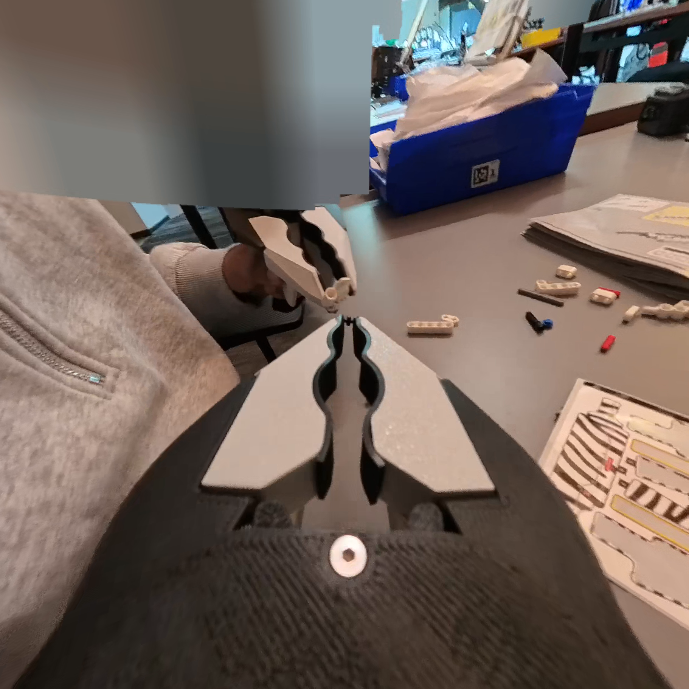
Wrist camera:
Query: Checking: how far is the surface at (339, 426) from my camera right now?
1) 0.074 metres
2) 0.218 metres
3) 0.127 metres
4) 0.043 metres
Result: 2)
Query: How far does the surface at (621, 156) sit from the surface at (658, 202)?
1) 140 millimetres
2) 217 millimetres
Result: 2)
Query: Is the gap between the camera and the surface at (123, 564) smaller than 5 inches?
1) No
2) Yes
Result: 2)
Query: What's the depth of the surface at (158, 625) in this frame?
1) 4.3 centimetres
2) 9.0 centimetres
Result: 1)
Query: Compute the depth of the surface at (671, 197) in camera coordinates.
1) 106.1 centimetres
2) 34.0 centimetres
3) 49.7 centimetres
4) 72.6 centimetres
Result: 2)
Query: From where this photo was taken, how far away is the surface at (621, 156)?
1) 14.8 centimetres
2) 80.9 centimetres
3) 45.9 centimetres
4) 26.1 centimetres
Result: 3)
